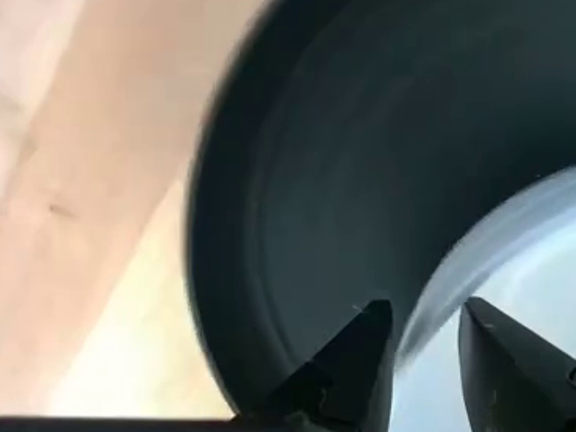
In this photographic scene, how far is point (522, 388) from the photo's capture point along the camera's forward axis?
64 millimetres

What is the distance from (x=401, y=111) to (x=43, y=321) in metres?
0.173

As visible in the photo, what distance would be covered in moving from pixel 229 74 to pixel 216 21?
0.017 m

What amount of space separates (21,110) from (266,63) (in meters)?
0.091

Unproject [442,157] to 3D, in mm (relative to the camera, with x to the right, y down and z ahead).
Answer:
(53, -20, 167)

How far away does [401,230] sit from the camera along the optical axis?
17.9cm

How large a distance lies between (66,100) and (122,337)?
9.8 centimetres

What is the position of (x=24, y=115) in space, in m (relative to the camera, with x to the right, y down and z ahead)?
(-0.091, -0.035, 0.195)

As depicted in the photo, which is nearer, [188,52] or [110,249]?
[188,52]

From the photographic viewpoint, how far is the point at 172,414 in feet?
0.781

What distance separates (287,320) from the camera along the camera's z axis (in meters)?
0.199

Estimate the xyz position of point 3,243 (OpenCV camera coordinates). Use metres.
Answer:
(-0.110, 0.011, 0.218)

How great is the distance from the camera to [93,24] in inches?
7.04

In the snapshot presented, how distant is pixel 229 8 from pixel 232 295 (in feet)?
0.335

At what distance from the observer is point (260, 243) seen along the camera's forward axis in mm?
190

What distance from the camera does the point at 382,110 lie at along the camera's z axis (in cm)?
16.5

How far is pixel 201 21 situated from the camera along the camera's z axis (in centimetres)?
17.2

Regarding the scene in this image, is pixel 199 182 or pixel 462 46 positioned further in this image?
pixel 199 182

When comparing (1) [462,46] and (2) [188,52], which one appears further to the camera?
(2) [188,52]

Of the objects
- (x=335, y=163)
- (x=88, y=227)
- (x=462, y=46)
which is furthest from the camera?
(x=88, y=227)

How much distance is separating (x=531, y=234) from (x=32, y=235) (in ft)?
0.607

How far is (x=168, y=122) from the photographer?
18.7cm

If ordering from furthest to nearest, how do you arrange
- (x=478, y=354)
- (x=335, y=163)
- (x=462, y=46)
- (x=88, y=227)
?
(x=88, y=227) → (x=335, y=163) → (x=462, y=46) → (x=478, y=354)
